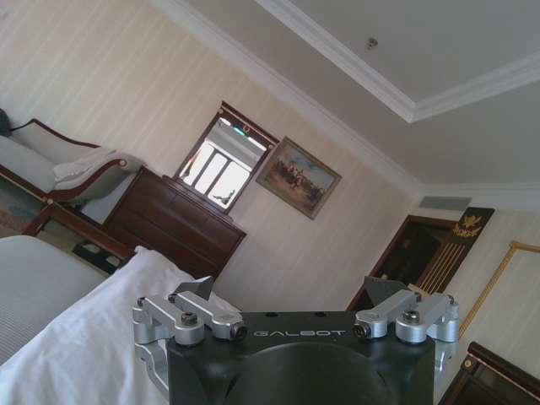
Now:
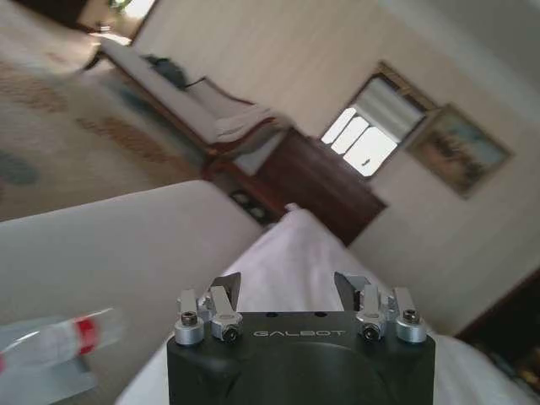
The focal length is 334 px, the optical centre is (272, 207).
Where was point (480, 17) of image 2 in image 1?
[296, 67]
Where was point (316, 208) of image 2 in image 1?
[178, 247]
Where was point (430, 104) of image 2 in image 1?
[270, 138]
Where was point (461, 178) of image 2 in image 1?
[306, 201]
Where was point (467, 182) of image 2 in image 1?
[311, 204]
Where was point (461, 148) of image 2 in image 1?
[302, 175]
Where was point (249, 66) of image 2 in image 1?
[89, 107]
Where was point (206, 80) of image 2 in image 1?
[37, 123]
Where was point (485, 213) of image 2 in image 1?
[329, 229]
